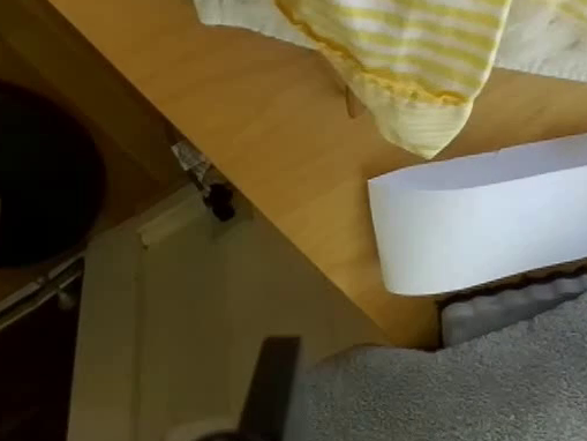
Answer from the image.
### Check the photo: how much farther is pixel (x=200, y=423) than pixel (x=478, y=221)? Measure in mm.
610 mm

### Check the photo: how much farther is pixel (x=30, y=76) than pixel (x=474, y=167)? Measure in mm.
790 mm

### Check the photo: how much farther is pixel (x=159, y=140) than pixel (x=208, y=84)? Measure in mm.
941 mm

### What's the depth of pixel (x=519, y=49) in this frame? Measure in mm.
414 mm

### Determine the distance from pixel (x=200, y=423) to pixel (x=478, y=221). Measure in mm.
697 mm

